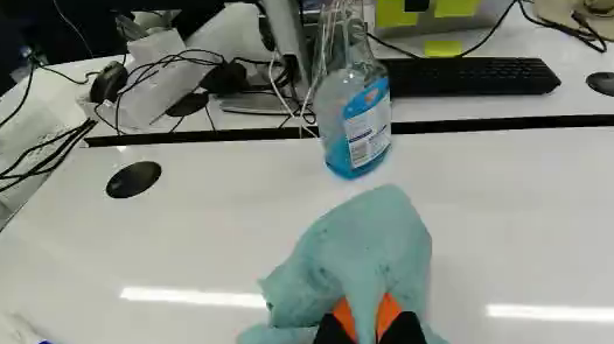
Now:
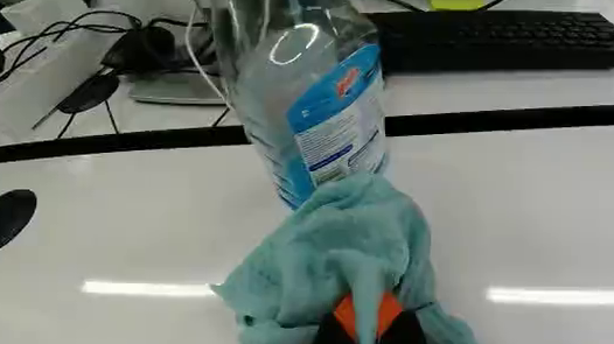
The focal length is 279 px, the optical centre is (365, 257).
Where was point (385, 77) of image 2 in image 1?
[392, 99]
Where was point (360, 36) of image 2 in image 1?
[377, 74]
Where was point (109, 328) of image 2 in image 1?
[224, 232]
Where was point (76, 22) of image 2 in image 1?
[180, 55]
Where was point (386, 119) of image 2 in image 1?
[392, 124]
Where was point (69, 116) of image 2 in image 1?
[178, 118]
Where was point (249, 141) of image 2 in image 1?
[304, 136]
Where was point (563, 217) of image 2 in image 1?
[498, 177]
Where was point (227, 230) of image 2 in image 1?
[292, 184]
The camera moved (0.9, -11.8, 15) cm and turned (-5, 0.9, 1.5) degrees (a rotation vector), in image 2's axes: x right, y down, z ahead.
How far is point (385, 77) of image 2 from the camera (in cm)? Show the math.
In image 1: (392, 99)
Lens distortion: small
Corrected for the turn = (392, 99) rotated by (5, -0.9, -1.5) degrees = (384, 65)
Shift in y = 65 - 77 = -12 px
Pixels from centre = 65 - 257 = -192 px
Depth = (focal length * move down - pixels from centre * move ahead) / shift = (279 * (-11.8) - (-192) * 15) / (-12) = (-3292.2 - (-2880)) / (-12) = -412.2 / (-12) = 34.4 cm
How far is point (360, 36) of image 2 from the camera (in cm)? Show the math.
In image 1: (377, 74)
Lens distortion: small
Corrected for the turn = (377, 74) rotated by (5, -0.9, -1.5) degrees = (368, 37)
Shift in x = 368 - 360 = 8 px, too small to triangulate
Estimated depth ~ 17.1 cm
